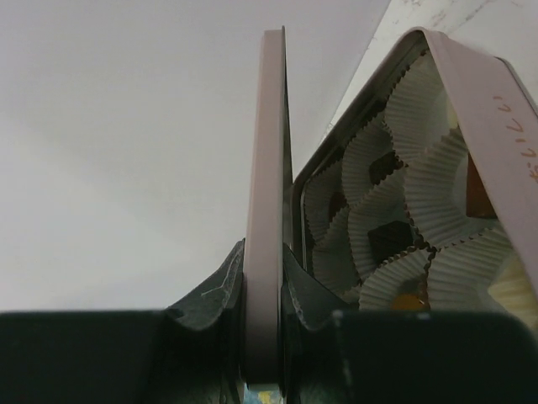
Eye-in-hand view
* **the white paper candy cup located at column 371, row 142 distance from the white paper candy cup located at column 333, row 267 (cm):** 11
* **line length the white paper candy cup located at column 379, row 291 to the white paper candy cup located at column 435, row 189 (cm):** 7
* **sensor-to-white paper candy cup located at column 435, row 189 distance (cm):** 19
